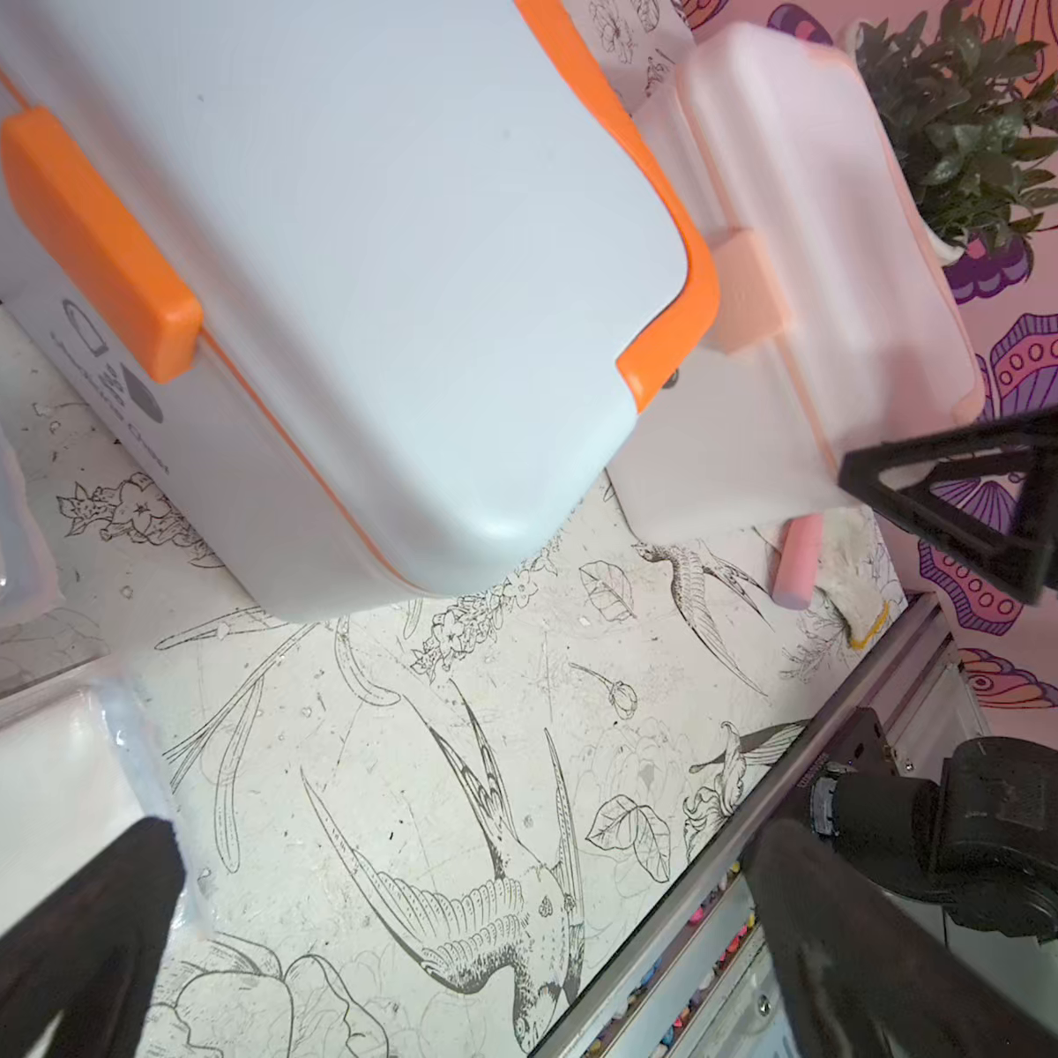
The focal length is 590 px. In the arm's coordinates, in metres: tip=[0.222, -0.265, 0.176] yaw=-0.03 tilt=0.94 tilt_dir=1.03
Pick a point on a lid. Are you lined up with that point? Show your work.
Lid: pixel (397, 189)
Going straight down, the gripper lands at: (234, 780)
Gap right in the picture ≈ -0.014 m (as if seen from straight overhead; perspective puts the point's pixel right of the landing spot)
Gap up in the picture ≈ 0.126 m
Picture right, in the arm's axes = (cos(yaw), sin(yaw)) = (cos(-0.03), sin(-0.03)) = (1.000, -0.030)
Picture up, in the arm's axes = (-sin(yaw), cos(yaw)) = (0.030, 1.000)
Move = gap right * picture right + gap up * picture up = -0.014 * (1.000, -0.030) + 0.126 * (0.030, 1.000) = (-0.010, 0.126) m
New position = tip + move = (0.222, -0.265) + (-0.010, 0.126) = (0.212, -0.139) m
Distance to move = sqrt((-0.010)^2 + 0.126^2) = 0.126 m
Lined up (within 0.02 m)? 0.126 >= 0.02, so no
